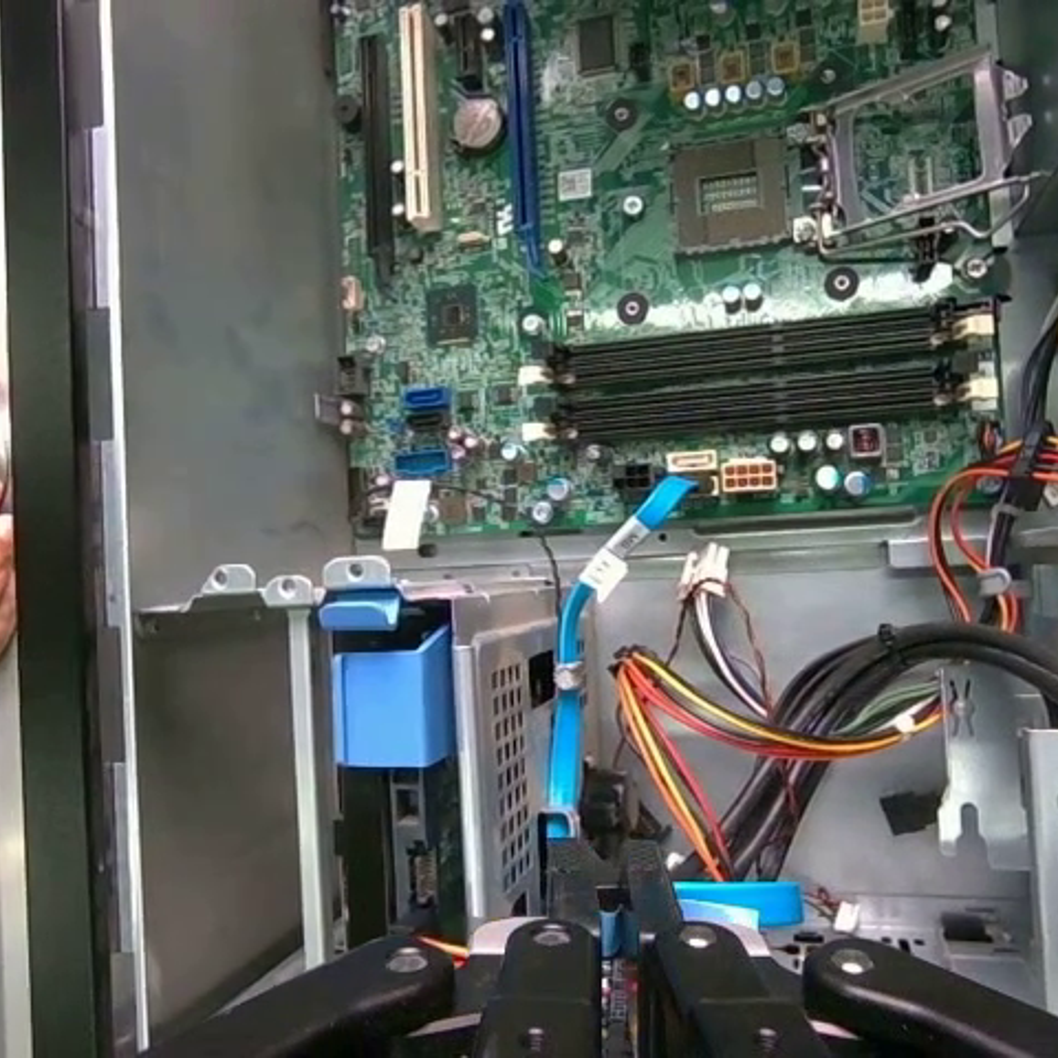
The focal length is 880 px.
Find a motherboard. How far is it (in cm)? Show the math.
Pixel: (642, 252)
Opposite edges: (344, 266), (990, 266)
Size in the image = 990 - 344 = 646 px
Physical size ≈ 24.4 cm
Depth = focal length · physical size / size in the image = 880 · 24.4 / 646 = 33.2 cm
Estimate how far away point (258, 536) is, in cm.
30.1
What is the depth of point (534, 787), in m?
0.249
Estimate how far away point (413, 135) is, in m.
0.338
